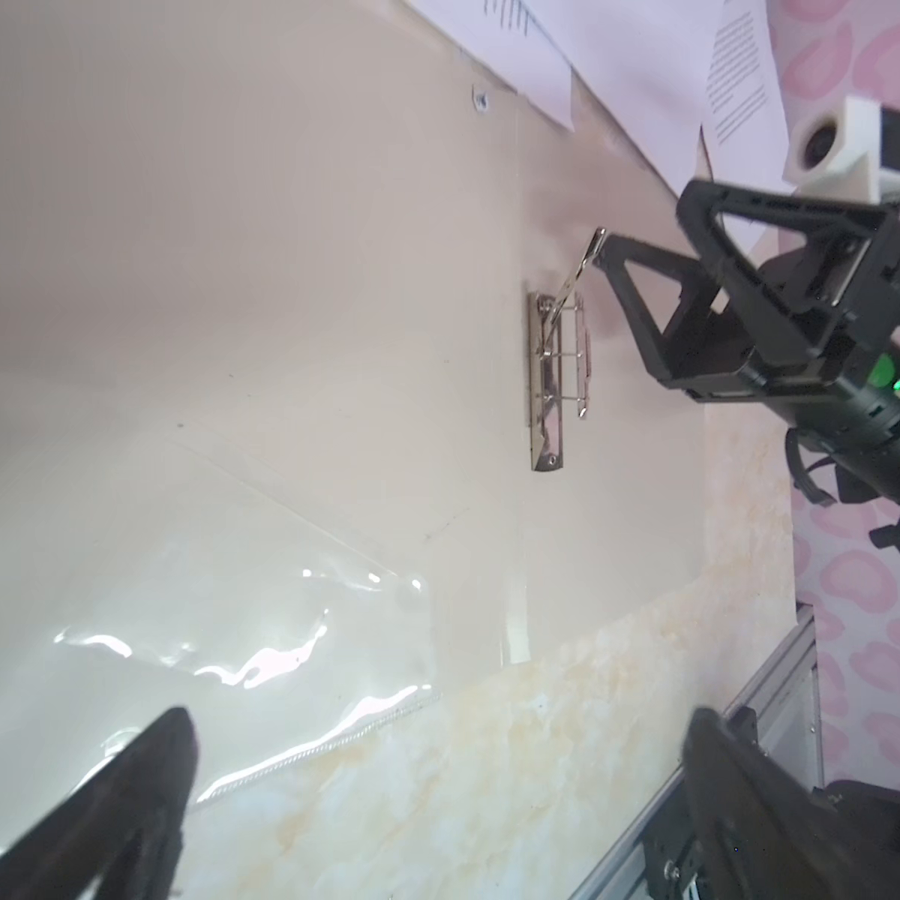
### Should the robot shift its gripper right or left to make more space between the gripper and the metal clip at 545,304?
left

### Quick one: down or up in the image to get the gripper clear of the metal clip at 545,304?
down

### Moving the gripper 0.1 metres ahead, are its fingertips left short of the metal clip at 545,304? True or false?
True

